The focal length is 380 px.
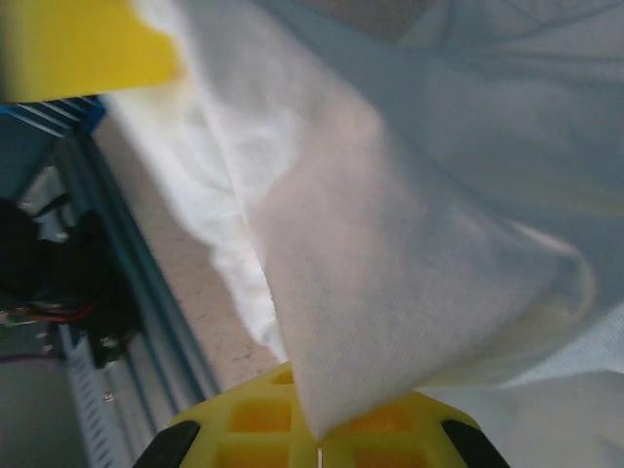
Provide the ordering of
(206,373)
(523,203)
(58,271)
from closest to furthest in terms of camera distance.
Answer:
1. (523,203)
2. (206,373)
3. (58,271)

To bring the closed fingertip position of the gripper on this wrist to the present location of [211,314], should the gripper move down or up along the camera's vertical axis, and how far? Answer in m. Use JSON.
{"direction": "down", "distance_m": 0.030}

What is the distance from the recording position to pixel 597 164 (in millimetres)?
207

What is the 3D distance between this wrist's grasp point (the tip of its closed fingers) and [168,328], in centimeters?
28.9

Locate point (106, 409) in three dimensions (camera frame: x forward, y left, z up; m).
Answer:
(0.360, 0.197, -0.163)

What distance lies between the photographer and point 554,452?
17.8 centimetres

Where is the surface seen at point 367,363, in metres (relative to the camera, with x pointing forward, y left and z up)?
(0.066, -0.009, -0.022)

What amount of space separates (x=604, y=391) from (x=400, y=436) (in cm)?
17.2

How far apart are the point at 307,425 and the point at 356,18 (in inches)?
13.75

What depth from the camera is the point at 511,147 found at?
0.762ft

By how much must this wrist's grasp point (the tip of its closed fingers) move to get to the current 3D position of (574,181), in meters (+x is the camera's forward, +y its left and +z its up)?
(0.117, -0.144, 0.066)

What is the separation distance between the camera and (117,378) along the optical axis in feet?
1.196

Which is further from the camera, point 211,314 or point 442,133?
point 211,314

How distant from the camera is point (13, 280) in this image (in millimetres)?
322

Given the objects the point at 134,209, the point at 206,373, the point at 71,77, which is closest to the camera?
the point at 71,77

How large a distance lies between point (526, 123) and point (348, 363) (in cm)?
22.7

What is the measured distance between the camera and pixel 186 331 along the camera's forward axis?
1.088ft

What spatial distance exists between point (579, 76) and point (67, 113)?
65.9cm

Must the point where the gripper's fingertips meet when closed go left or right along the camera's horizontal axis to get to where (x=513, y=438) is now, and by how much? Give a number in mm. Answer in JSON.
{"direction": "right", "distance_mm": 98}

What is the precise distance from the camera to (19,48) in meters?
0.081

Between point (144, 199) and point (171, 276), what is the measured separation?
0.374 ft

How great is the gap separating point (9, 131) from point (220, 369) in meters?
0.528

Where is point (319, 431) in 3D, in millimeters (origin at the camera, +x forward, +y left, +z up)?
(60, -1, -30)

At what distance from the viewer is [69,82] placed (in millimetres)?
89

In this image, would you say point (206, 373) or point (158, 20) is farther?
point (206, 373)

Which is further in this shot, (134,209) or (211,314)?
(134,209)

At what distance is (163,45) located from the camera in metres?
0.097
